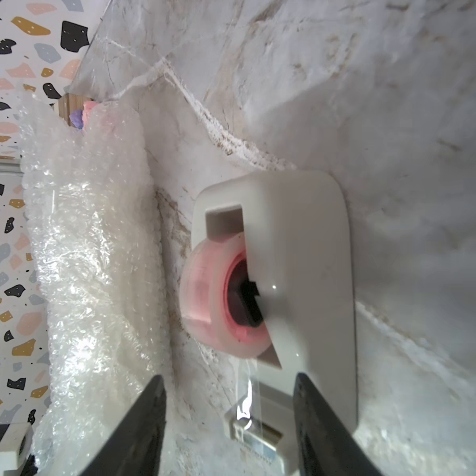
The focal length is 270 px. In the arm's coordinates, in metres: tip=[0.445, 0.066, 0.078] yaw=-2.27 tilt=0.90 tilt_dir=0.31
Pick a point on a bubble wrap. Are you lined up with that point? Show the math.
Bubble wrap: pixel (93, 217)
Spot straight below the gripper: (276, 363)
Error right in the picture ≈ -0.126 m
Error up in the picture ≈ 0.060 m
Picture right, in the arm's axes = (cos(yaw), sin(yaw)) = (cos(-2.27), sin(-2.27)) = (-0.644, -0.765)
Picture up, in the arm's axes = (-sin(yaw), cos(yaw)) = (0.765, -0.644)
Move = error right · picture right + error up · picture up = -0.126 · (-0.644, -0.765) + 0.060 · (0.765, -0.644) = (0.127, 0.058) m
New position = tip + move = (0.445, 0.066) + (0.127, 0.058) = (0.572, 0.124) m
Distance to move = √(0.127² + 0.058²) = 0.140 m
Lined up (within 0.02 m)? 0.140 ≥ 0.02, so no
